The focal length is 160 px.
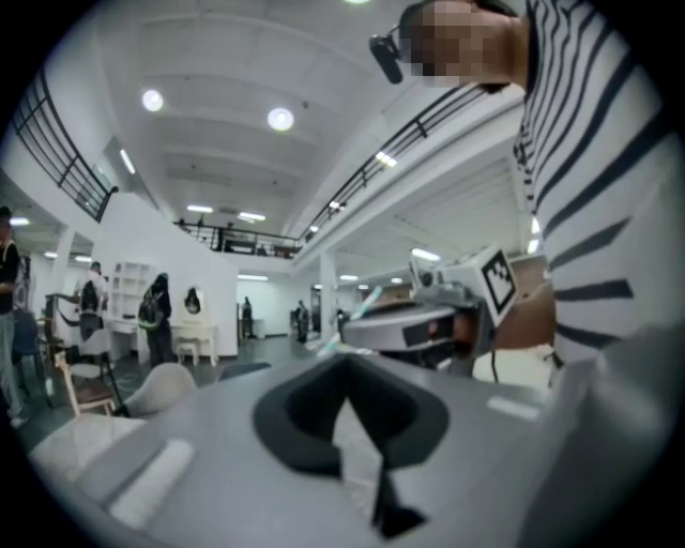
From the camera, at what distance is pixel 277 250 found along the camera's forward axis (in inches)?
210.84

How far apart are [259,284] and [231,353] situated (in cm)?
300.6

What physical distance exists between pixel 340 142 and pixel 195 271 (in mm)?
4475

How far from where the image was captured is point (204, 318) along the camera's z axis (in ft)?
8.568

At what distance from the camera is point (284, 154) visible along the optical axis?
4.389 meters

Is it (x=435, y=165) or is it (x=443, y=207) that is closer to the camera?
(x=435, y=165)

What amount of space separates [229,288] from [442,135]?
14.088 ft

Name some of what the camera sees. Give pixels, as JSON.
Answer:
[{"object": "straw", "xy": [358, 310]}]

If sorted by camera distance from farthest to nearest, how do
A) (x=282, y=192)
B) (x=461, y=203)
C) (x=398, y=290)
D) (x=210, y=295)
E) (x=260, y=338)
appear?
1. (x=398, y=290)
2. (x=282, y=192)
3. (x=260, y=338)
4. (x=210, y=295)
5. (x=461, y=203)

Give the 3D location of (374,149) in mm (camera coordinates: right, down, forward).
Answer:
(944, -3801, 4172)

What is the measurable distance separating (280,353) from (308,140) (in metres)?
5.961

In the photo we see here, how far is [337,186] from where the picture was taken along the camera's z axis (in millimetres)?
5370

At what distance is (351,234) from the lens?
271.8cm

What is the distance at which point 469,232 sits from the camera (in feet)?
9.933

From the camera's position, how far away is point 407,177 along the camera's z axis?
1.686 m

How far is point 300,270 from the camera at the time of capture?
4900 mm

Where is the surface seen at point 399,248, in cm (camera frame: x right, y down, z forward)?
(143.8, -62.7, 394.6)

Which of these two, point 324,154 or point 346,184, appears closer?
point 346,184
